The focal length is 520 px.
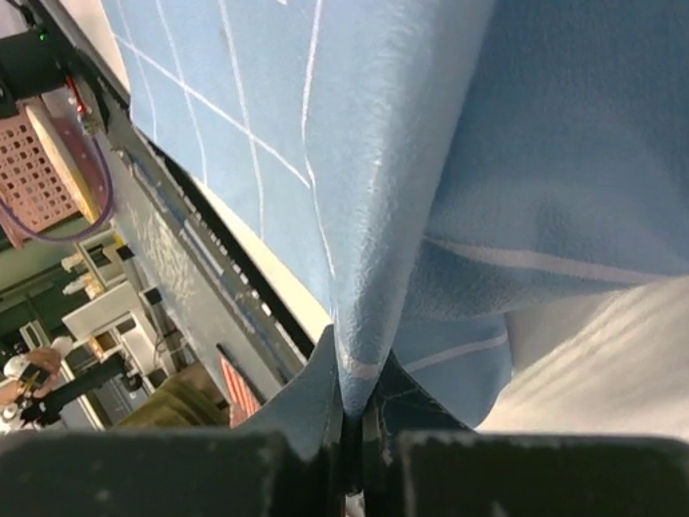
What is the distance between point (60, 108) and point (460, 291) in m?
0.82

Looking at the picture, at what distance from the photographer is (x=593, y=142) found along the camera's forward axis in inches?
4.72

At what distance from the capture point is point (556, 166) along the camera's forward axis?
127 mm

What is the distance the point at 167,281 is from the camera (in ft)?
2.64

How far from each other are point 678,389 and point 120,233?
0.99 meters

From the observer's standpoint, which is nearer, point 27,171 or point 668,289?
point 668,289

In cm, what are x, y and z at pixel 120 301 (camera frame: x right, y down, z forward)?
(-155.6, 30.0, 366.6)

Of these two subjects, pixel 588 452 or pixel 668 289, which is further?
pixel 668 289

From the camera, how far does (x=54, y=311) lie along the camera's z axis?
6.14m

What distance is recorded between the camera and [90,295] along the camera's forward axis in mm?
4511

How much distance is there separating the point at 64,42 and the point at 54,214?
24.43 inches

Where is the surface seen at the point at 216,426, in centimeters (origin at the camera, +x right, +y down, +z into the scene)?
(-27.5, 36.4, 112.6)

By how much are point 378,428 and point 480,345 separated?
4.58 inches

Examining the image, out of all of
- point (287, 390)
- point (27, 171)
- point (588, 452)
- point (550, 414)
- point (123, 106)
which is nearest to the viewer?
point (588, 452)

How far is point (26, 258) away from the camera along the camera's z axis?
5.91m

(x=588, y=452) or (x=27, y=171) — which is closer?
(x=588, y=452)

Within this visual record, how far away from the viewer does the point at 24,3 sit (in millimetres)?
598

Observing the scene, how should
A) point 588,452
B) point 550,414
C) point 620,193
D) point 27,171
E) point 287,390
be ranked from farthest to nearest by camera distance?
point 27,171 → point 550,414 → point 620,193 → point 287,390 → point 588,452

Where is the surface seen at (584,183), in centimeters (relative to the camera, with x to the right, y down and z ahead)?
(5.8, -1.8, 12.5)

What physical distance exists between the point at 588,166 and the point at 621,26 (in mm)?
31

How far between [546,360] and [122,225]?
869 millimetres

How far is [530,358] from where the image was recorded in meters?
0.18

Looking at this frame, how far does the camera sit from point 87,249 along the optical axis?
195.50 inches
